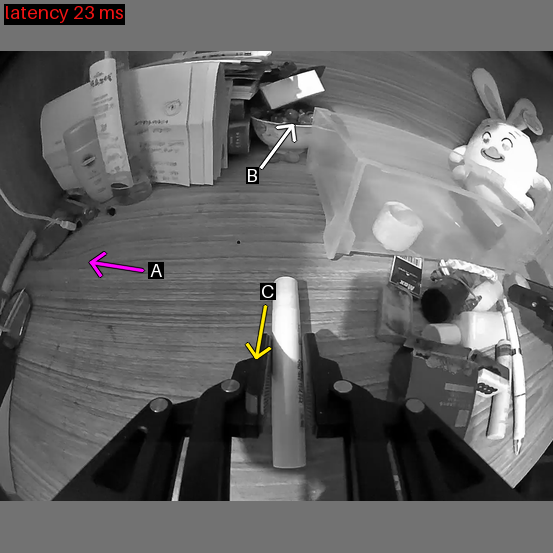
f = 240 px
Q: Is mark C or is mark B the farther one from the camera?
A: Mark B
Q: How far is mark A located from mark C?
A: 0.170 meters
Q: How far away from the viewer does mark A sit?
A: 0.158 meters
